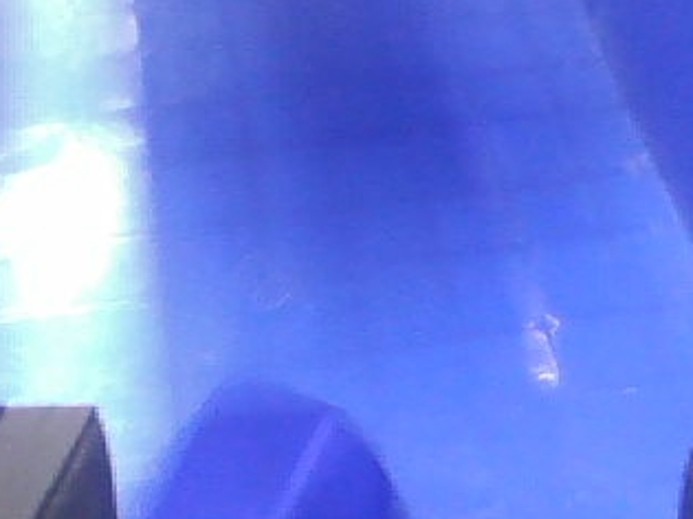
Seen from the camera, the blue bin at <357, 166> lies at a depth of 40.7 centimeters.
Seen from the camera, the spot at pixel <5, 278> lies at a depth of 37.1 centimeters.
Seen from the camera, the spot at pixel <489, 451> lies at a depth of 32.9 centimeters.
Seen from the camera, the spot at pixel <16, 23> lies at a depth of 44.7 centimeters.
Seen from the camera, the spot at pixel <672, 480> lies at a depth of 32.3 centimeters.
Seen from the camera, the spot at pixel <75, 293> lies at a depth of 36.7 centimeters.
